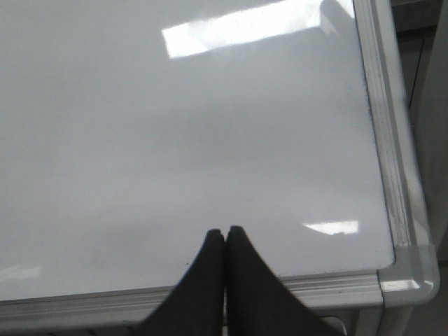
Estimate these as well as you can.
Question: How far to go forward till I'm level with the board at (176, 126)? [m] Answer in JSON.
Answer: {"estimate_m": 0.113}

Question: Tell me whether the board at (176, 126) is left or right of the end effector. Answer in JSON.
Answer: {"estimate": "left"}

